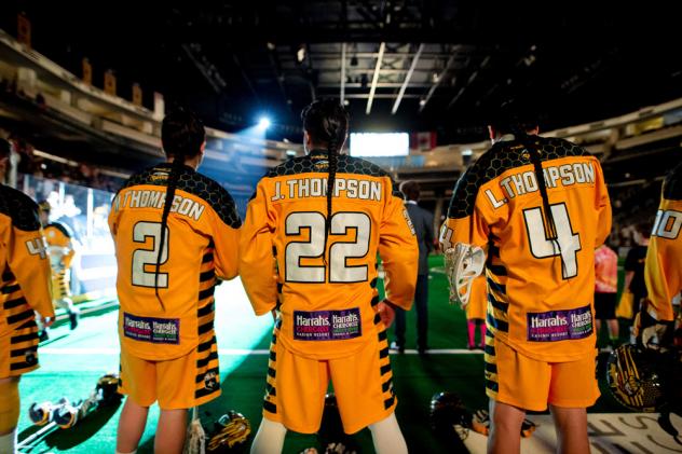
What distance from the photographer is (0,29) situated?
10.4 m

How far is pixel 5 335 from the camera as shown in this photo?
6.76ft

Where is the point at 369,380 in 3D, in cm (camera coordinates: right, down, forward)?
(14, 73, 167)

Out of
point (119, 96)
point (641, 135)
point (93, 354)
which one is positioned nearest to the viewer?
point (93, 354)

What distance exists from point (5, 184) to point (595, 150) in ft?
98.4

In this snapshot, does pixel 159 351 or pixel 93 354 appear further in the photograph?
pixel 93 354

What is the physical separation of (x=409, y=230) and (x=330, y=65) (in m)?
18.4

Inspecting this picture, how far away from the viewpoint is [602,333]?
5.43m

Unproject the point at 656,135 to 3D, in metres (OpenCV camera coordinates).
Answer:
(18.48, -5.37, 20.47)

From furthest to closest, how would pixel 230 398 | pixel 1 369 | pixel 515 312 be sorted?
pixel 230 398, pixel 1 369, pixel 515 312

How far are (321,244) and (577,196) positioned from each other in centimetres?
126

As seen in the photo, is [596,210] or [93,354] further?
[93,354]

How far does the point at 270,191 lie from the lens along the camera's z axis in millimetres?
1744

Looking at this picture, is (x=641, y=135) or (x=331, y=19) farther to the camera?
(x=641, y=135)

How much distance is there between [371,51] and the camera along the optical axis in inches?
650

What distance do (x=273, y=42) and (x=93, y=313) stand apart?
28.4ft

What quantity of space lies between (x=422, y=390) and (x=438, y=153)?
1117 inches

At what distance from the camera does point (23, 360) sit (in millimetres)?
2074

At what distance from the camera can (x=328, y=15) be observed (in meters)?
13.6

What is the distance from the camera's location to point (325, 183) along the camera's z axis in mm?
1713

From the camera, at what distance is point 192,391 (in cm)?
183

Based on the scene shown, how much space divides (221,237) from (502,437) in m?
1.74

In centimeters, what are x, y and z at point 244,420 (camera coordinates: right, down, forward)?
(-71, 141, 256)
